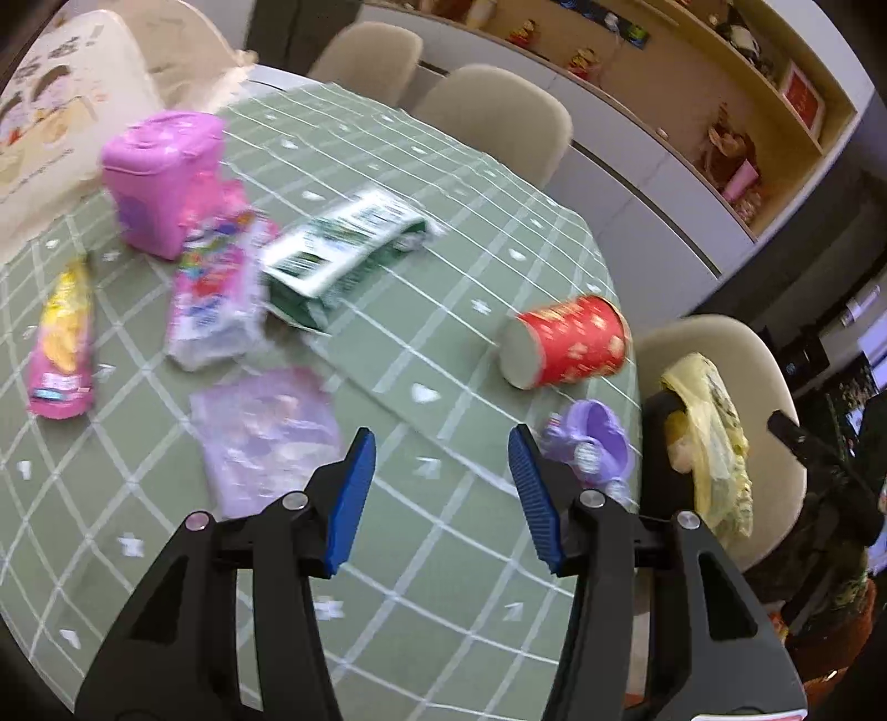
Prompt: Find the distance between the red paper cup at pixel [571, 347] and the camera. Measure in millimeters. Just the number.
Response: 216

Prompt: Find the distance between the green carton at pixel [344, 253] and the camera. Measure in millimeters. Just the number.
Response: 210

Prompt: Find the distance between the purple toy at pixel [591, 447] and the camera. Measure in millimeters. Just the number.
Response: 179

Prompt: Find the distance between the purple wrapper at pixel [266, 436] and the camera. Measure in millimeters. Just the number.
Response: 165

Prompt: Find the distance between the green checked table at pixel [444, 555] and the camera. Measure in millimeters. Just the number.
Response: 167

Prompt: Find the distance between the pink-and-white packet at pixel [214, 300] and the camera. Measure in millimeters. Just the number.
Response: 164

